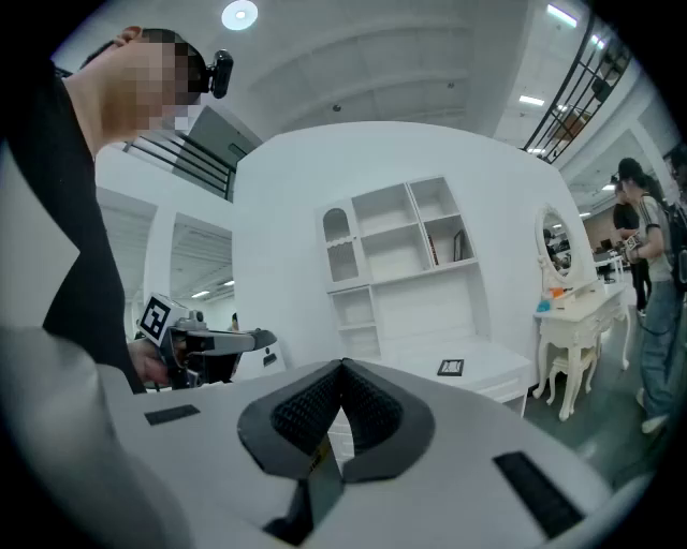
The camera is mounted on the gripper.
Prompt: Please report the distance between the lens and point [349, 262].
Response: 1.08 m

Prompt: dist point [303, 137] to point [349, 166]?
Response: 1.05 m

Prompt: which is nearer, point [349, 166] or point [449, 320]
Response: Point [449, 320]

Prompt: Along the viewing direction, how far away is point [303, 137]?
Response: 1.77 m

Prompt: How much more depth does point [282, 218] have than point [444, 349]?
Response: 0.72 m

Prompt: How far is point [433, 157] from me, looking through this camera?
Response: 1.21 m

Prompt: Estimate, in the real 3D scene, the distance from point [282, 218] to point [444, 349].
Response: 1.86 m

